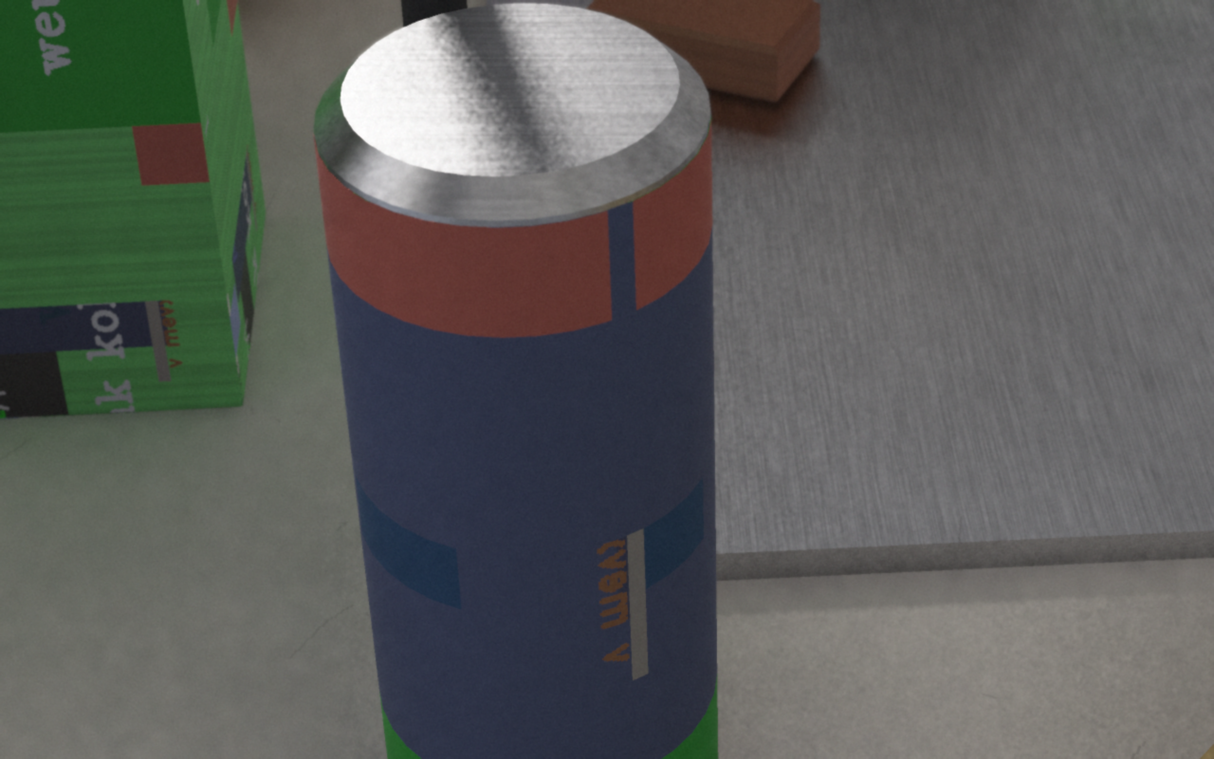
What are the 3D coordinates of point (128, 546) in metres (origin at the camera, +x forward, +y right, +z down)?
(0.477, -0.088, 0.031)

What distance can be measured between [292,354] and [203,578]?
0.069 m

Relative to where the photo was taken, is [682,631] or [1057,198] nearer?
[682,631]

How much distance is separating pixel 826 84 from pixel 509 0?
0.282 ft

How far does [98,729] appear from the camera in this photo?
439 millimetres

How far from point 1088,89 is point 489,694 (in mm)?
269

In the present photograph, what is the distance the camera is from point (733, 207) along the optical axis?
1.803ft

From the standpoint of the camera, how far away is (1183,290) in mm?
520

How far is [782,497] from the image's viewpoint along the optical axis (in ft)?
1.548

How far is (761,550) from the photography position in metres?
0.460

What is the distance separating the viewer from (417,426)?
0.348 m

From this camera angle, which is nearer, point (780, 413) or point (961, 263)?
point (780, 413)

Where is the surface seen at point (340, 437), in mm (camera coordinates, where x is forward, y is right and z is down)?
(501, -52, 11)

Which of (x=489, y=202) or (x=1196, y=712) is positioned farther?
(x=1196, y=712)

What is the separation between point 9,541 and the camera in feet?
1.572

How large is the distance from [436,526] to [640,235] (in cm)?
5.4

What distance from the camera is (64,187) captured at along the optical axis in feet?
1.564
